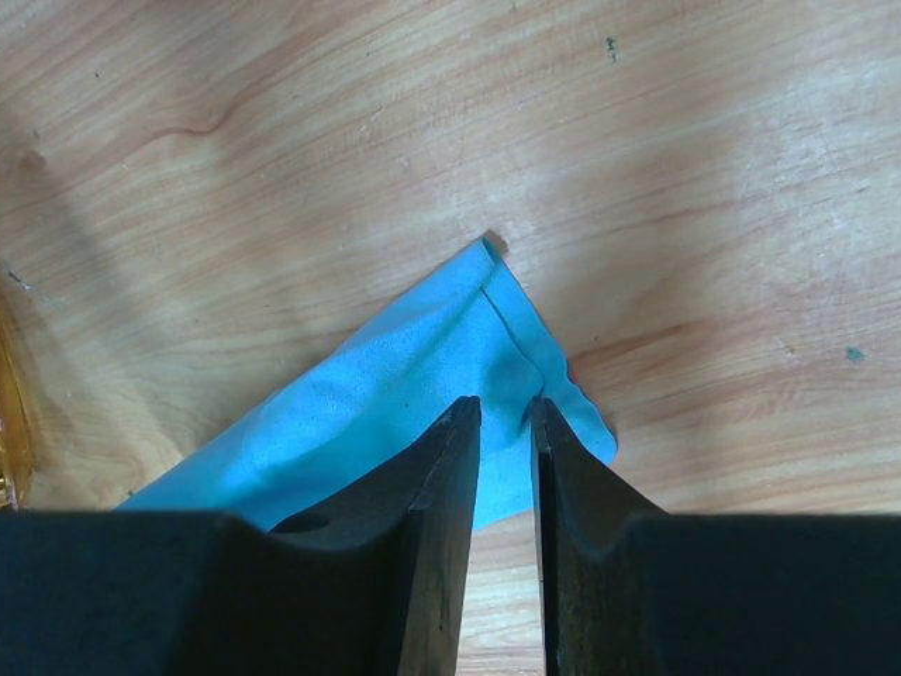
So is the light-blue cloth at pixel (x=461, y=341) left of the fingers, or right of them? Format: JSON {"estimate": "left"}
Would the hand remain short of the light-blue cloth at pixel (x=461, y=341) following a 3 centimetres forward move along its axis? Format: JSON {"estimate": false}
